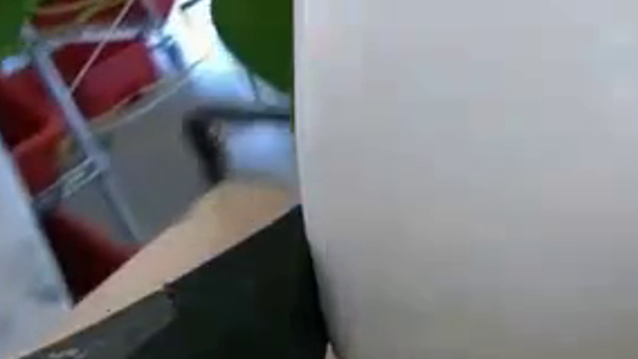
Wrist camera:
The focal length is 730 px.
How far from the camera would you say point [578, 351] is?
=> 8.8 centimetres
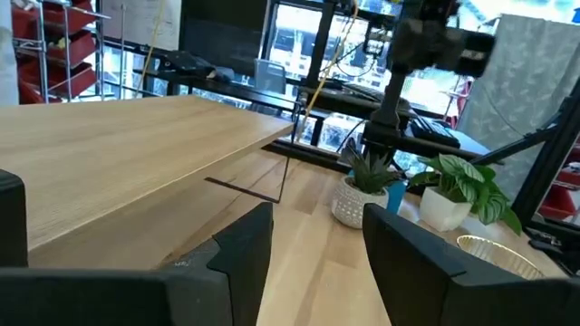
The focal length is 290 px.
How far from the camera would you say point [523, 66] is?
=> 225.6 centimetres
